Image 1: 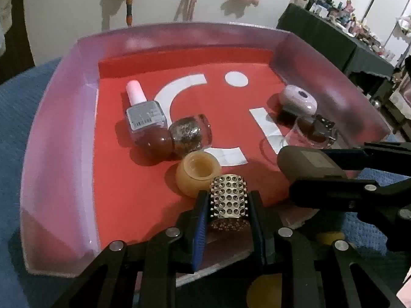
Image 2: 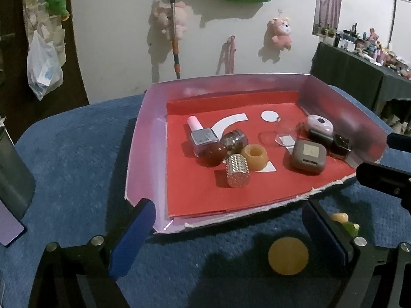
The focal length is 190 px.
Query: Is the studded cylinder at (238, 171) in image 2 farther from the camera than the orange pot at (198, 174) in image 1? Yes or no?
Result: Yes.
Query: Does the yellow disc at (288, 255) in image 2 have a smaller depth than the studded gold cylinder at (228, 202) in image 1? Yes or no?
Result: No.
